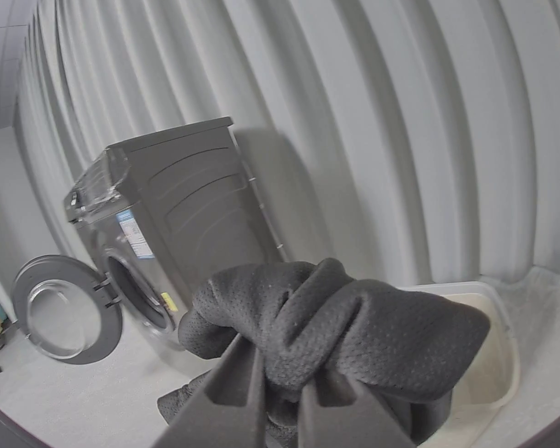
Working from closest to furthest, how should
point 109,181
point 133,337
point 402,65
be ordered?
1. point 109,181
2. point 402,65
3. point 133,337

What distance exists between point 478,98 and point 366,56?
1.119 ft

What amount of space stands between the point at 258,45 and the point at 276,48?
0.063m

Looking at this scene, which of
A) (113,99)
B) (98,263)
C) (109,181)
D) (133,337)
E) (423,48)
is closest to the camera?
(109,181)

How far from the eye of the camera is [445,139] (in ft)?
1.753

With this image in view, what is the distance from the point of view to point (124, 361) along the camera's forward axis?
1039 millimetres

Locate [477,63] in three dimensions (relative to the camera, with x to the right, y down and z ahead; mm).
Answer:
(530, -400, 422)

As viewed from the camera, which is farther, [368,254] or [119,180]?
[368,254]

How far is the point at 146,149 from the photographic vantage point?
44.2 centimetres

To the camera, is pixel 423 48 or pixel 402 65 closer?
pixel 423 48

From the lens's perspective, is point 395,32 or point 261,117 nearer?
point 395,32

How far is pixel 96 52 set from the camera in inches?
35.85

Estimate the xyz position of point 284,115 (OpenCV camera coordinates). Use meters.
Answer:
(0.015, -0.342, 0.699)

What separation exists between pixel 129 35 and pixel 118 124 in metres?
0.483

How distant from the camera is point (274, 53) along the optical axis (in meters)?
0.605

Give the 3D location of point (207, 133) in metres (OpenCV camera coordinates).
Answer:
(-0.198, -0.244, 0.599)

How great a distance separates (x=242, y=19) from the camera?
59.6 cm

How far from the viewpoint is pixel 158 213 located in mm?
461

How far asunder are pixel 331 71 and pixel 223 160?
42.4 cm

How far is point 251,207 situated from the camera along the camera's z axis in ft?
2.381

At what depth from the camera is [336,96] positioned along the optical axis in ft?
2.154

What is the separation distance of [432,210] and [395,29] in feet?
1.813

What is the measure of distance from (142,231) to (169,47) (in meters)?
0.796
